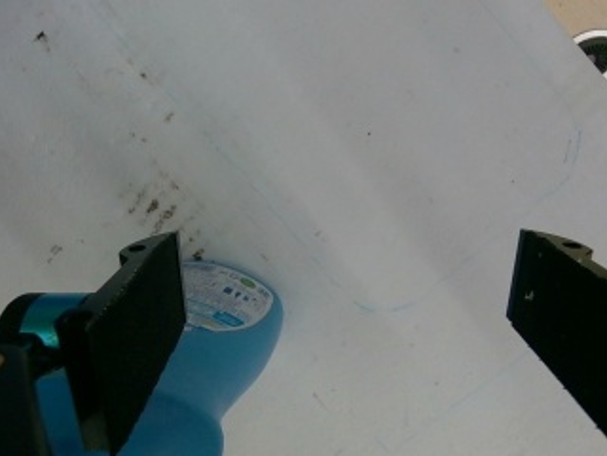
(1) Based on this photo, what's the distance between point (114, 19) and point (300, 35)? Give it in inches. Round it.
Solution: 5 inches
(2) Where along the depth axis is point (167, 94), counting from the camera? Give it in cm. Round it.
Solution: 27 centimetres
